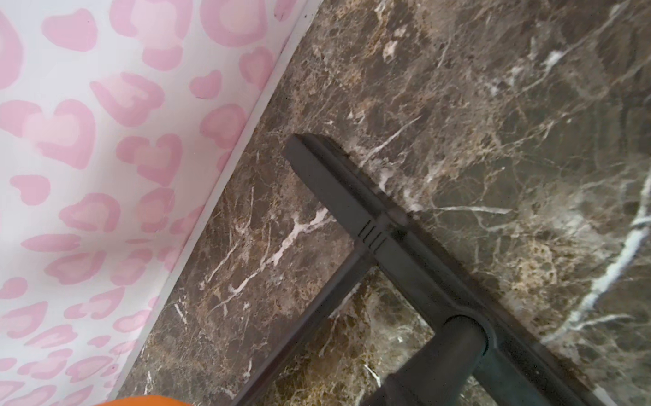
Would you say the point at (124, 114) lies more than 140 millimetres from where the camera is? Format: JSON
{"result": true}
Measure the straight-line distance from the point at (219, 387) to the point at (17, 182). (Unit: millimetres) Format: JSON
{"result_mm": 240}
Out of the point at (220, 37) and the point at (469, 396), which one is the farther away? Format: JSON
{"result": "point at (220, 37)"}
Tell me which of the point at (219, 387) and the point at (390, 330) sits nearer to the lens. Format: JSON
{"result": "point at (390, 330)"}
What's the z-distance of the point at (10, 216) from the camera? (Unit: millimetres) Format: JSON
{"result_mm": 238}
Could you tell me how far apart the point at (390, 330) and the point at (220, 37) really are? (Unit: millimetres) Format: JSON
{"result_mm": 243}
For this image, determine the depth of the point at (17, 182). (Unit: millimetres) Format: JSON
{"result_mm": 227}
